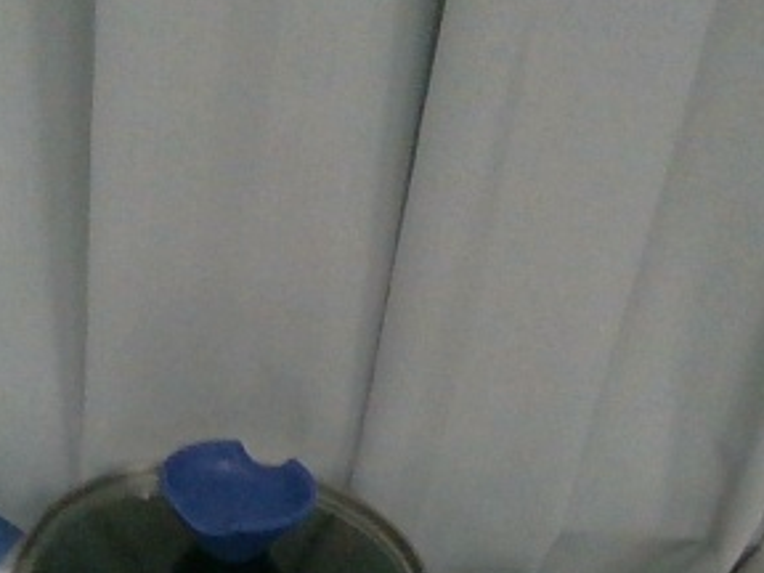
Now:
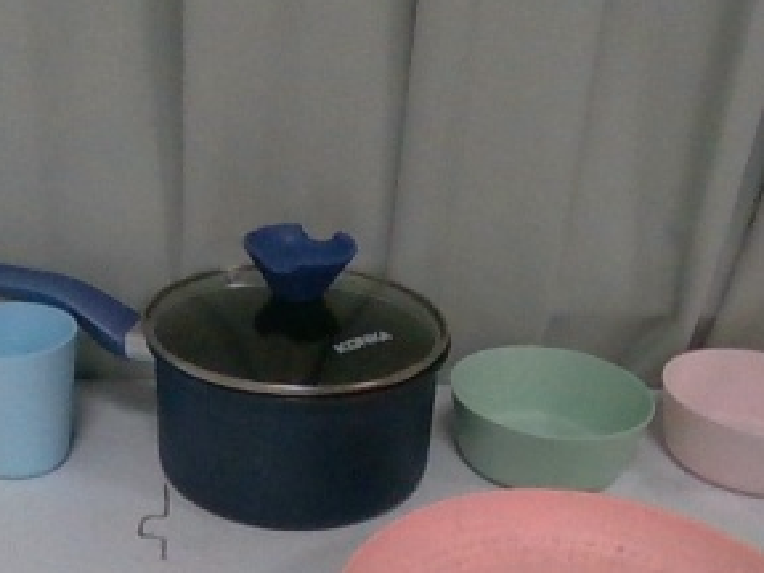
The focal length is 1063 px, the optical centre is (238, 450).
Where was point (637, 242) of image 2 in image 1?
[675, 455]
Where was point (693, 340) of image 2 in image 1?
[733, 570]
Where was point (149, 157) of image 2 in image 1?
[41, 325]
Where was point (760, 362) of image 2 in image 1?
out of view
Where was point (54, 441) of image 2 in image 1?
out of view
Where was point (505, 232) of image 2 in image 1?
[510, 442]
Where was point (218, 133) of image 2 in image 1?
[136, 304]
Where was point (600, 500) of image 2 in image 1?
out of view
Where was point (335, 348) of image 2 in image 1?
out of view
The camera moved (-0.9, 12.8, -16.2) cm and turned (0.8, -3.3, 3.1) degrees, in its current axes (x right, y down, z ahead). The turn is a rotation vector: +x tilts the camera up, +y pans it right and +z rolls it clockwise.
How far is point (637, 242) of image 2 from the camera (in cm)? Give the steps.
In image 1: (675, 455)
Lens distortion: small
Without the rotation = (675, 455) rotated by (-0.8, 3.3, -3.1) degrees = (748, 444)
Disparity in y = 444 − 242 = 202 px
Pixels from centre = 444 − 450 = -6 px
Depth = (focal length × move down − pixels from centre × move ahead) ÷ disparity = (1063 × 12.8 − (-6) × (-16.2)) ÷ 202 = (13606.4 − 97.2) ÷ 202 = 13509.2 ÷ 202 = 66.9 cm
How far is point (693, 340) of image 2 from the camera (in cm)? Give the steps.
In image 1: (733, 570)
Lens distortion: small
Without the rotation = (733, 570) rotated by (-0.8, 3.3, -3.1) degrees = (817, 559)
Disparity in y = 559 − 340 = 219 px
Pixels from centre = 559 − 450 = 109 px
Depth = (focal length × move down − pixels from centre × move ahead) ÷ disparity = (1063 × 12.8 − 109 × (-16.2)) ÷ 219 = (13606.4 − (-1765.8)) ÷ 219 = 15372.2 ÷ 219 = 70.2 cm
